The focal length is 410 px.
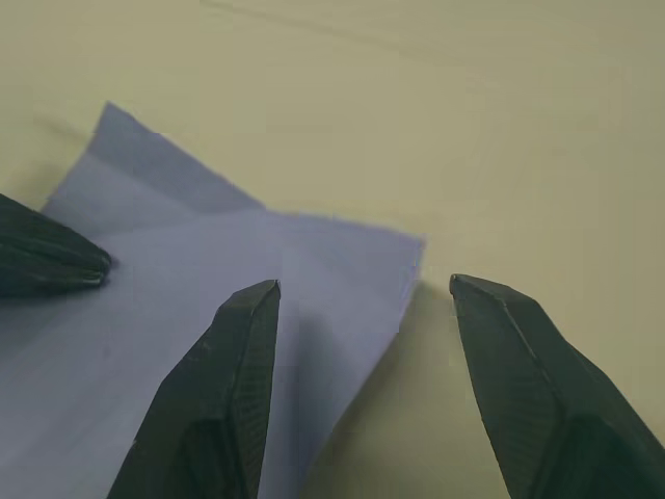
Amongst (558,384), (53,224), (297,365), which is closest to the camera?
(558,384)

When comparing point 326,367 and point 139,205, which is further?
point 139,205

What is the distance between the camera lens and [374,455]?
9.3 cm

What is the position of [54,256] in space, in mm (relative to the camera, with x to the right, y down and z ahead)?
(-94, 3, 136)

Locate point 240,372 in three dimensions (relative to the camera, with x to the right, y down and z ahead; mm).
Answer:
(-15, 20, 63)

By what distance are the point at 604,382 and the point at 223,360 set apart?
58 millimetres

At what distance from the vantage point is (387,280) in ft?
0.393

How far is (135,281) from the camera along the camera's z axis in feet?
0.470

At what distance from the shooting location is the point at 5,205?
0.138 metres

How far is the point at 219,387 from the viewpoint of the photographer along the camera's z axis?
60mm

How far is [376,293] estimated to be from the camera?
0.384ft

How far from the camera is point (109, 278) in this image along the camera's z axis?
0.474 ft

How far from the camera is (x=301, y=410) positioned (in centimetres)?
10.0

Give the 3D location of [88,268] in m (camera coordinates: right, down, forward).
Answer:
(-0.086, 0.008, 0.141)

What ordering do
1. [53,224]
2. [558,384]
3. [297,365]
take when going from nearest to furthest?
[558,384], [297,365], [53,224]

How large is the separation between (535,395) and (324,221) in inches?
3.61

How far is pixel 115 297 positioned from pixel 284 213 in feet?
0.215

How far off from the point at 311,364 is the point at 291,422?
0.048 ft

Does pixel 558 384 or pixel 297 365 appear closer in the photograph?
pixel 558 384

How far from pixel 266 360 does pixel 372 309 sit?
42mm

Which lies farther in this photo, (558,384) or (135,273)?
(135,273)

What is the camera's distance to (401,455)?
9.2 centimetres
